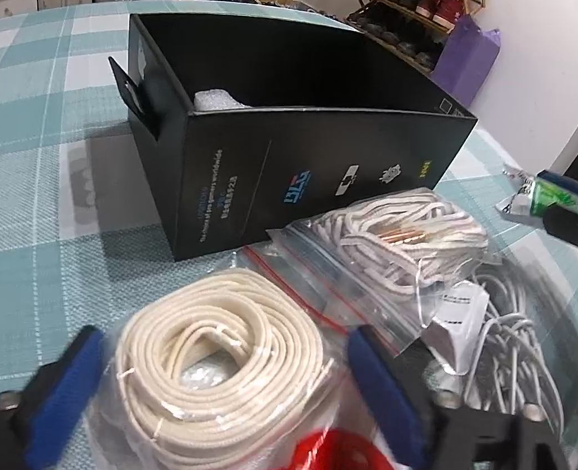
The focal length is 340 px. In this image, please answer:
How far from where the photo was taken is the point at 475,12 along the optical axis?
3.805 feet

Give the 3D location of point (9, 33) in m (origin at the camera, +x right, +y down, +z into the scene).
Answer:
(-0.330, -0.257, 0.260)

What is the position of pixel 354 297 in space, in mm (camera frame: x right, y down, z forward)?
(27, 25, 136)

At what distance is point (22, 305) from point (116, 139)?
0.384 feet

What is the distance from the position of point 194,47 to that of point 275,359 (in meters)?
0.18

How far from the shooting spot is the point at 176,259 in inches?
5.60

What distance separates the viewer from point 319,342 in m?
0.11

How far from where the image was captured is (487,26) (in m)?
1.17

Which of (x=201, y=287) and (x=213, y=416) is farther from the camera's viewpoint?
(x=201, y=287)

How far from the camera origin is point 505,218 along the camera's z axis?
0.876ft

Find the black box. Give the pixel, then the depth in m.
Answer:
(287,134), 0.115 m

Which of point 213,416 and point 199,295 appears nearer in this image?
point 213,416

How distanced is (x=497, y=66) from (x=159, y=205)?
1.66m

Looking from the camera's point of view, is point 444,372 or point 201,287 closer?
point 201,287

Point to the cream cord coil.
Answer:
(218, 385)

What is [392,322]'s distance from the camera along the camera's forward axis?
124 mm

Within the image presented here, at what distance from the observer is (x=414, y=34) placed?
1407 millimetres

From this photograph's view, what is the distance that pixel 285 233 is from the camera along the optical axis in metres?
0.16

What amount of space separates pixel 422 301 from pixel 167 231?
0.11 m
